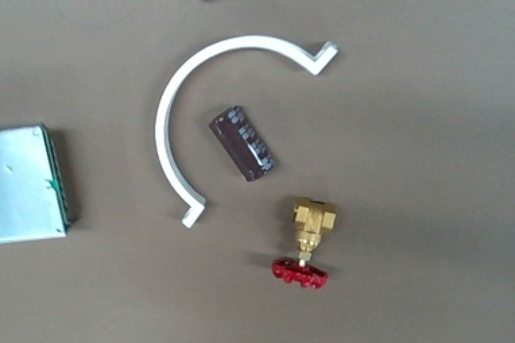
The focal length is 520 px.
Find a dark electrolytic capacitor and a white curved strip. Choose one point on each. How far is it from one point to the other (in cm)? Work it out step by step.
Dark electrolytic capacitor: at (232, 127), depth ≈ 44.1 cm
White curved strip: at (313, 64), depth ≈ 42.1 cm
Gap in the image plane ≈ 8.1 cm
Depth gap = 44.1 − 42.1 = 2.0 cm
Straight-line distance = √(gap in the image plane² + depth gap²) = √(8.1² + 2.0²) = 8.3 cm
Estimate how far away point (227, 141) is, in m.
0.45
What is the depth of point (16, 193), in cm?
45.6
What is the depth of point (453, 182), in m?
0.47
